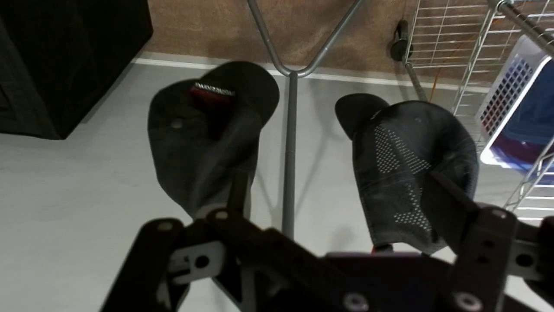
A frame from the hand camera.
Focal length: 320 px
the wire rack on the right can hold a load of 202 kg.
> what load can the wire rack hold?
202 kg
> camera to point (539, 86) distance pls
The camera is 23.5 inches from point (539, 86).
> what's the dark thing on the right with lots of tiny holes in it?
it's a baseball cap with perforated panels.
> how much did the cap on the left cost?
can't tell from the photo
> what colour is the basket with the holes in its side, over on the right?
it's white.
